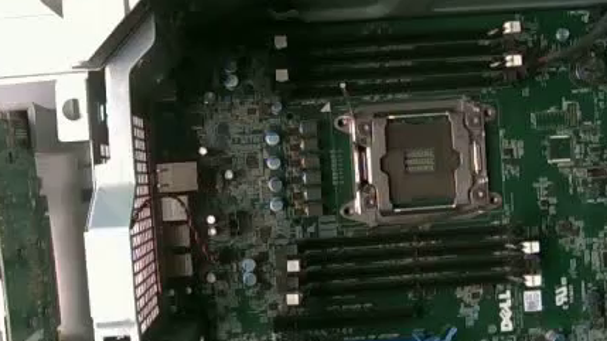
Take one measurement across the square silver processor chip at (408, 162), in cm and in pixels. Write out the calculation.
Physical span ≈ 8.3 cm
Opposite edges: (352, 166), (483, 157)
Span in pixels = √((483 − 352)² + (166 − 157)²) = 131 px
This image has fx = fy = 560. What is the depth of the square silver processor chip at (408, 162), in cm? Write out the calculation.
Depth = focal length × physical span / span in pixels = 560 × 8.3 / 131 = 35.5 cm
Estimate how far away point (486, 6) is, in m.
0.346
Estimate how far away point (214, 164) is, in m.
0.354
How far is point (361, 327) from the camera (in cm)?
35.6
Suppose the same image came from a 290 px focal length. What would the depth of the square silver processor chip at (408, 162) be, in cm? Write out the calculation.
Depth = focal length × physical span / span in pixels = 290 × 8.3 / 131 = 18.4 cm
